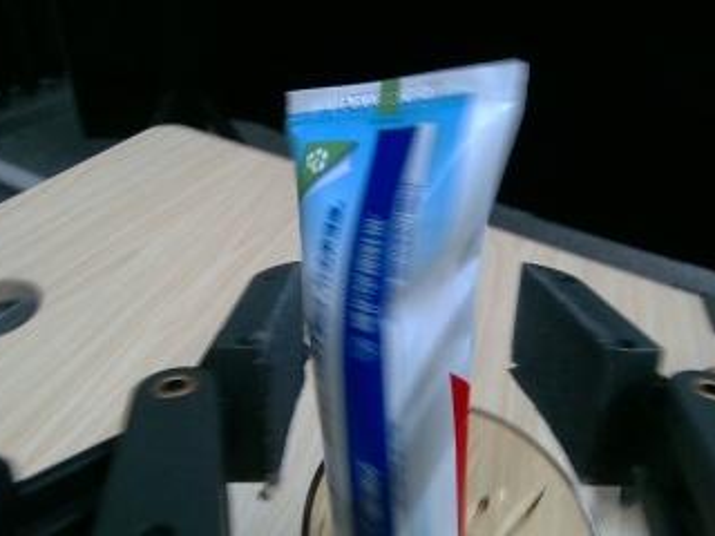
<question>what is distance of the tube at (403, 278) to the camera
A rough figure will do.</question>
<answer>0.09 m.</answer>
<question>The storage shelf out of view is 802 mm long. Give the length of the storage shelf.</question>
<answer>802 mm</answer>
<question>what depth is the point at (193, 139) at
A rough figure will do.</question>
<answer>0.47 m.</answer>
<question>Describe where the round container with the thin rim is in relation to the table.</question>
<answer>The round container is on the wooden table.</answer>
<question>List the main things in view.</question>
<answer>A squeezable tube, a round clear-sided container, a wooden table and black gripper jaws.</answer>
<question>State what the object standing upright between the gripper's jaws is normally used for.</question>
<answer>It looks like a toothpaste tube, which is normally used for cleaning teeth.</answer>
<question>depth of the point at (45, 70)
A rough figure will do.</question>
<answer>2.03 m.</answer>
